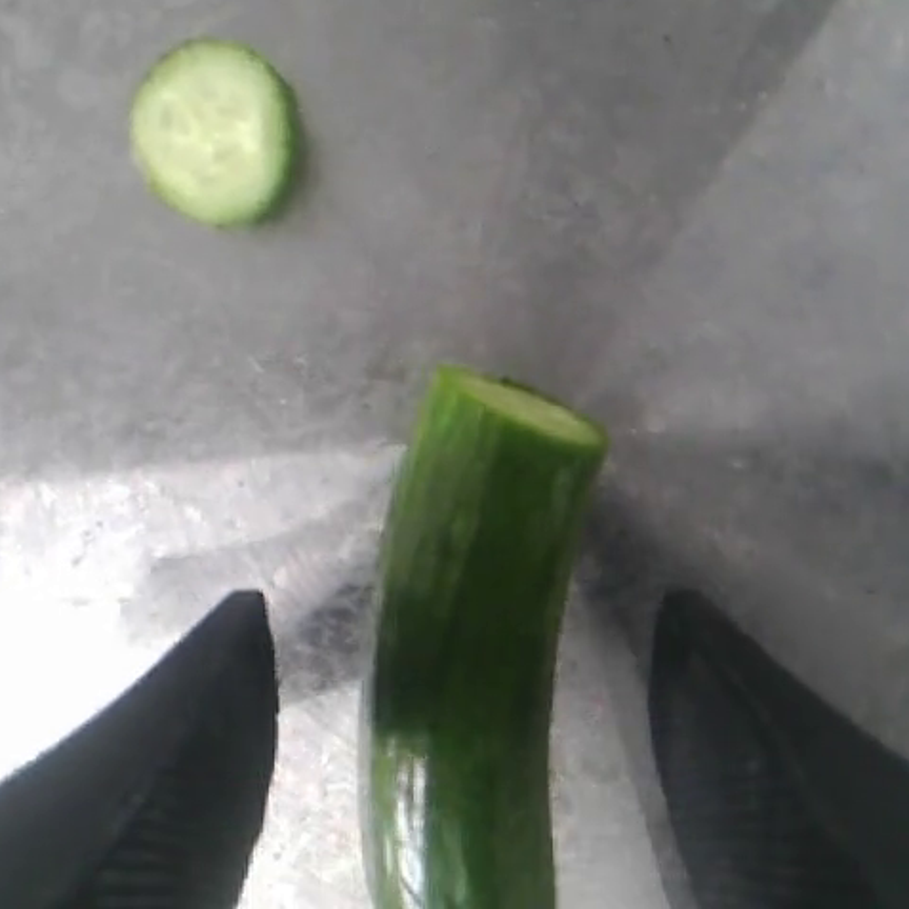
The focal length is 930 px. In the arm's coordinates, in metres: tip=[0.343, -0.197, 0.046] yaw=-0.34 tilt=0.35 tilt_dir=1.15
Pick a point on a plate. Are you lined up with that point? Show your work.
Plate: at (837, 281)
Spot straight below the gripper: (465, 659)
Error right in the picture ~ 0.053 m
Error up in the picture ~ 0.050 m
Picture right, in the arm's axes = (cos(yaw), sin(yaw)) = (cos(-0.34), sin(-0.34)) = (0.943, -0.333)
Picture up, in the arm's axes = (-sin(yaw), cos(yaw)) = (0.333, 0.943)
Move = error right * picture right + error up * picture up = 0.053 * (0.943, -0.333) + 0.050 * (0.333, 0.943) = (0.067, 0.030) m
Goal = tip + move = (0.343, -0.197) + (0.067, 0.030) = (0.410, -0.167) m
Length of the move = sqrt(0.067**2 + 0.030**2) = 0.073 m
Lined up (within 0.02 m)? 0.073 >= 0.02, so no
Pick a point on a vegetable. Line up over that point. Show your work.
Vegetable: at (483, 528)
Spot straight below the gripper: (465, 659)
Error right in the picture ~ 0.002 m
Error up in the picture ~ 0.018 m
Picture right, in the arm's axes = (cos(yaw), sin(yaw)) = (cos(-0.34), sin(-0.34)) = (0.943, -0.333)
Picture up, in the arm's axes = (-sin(yaw), cos(yaw)) = (0.333, 0.943)
Move = error right * picture right + error up * picture up = 0.002 * (0.943, -0.333) + 0.018 * (0.333, 0.943) = (0.008, 0.016) m
Goal = tip + move = (0.343, -0.197) + (0.008, 0.016) = (0.351, -0.181) m
Length of the move = sqrt(0.008**2 + 0.016**2) = 0.018 m
Lined up to begin with (within 0.02 m)? 0.018 < 0.02, so yes
